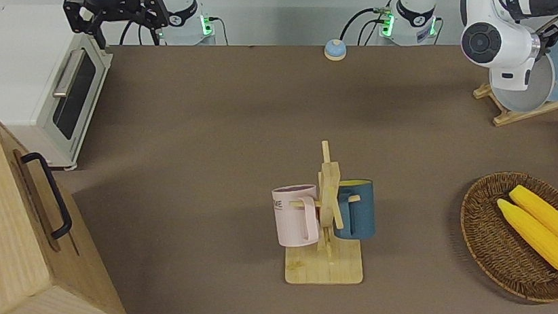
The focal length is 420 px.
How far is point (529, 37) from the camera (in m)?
0.78
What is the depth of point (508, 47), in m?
0.72
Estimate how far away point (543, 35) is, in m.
0.88
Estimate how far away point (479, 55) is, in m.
0.73
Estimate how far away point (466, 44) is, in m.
0.74
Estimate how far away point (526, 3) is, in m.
0.70
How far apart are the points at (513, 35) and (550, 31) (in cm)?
22.0
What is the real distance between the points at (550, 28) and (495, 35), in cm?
27.1
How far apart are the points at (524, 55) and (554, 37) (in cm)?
16.7
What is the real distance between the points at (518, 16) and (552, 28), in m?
0.21
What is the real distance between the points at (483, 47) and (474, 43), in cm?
1.7
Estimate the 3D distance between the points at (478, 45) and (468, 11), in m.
0.07
